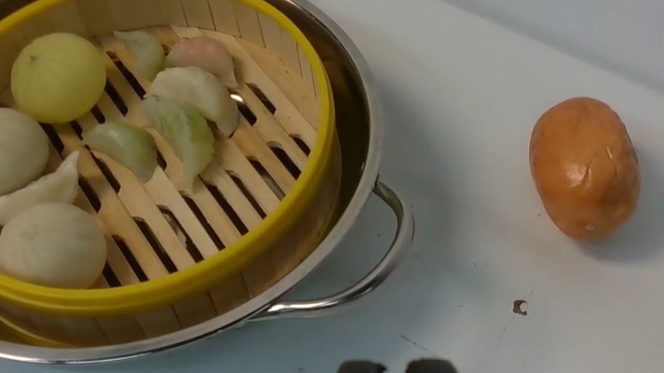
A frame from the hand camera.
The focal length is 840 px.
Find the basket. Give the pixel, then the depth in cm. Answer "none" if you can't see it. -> (x=129, y=301), 39.9 centimetres
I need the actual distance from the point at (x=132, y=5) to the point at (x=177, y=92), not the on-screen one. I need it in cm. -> The distance from the point at (x=132, y=5) to the point at (x=177, y=92) is 7.9 centimetres.
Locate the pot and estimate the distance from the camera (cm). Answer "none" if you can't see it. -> (x=367, y=132), 46.0 centimetres
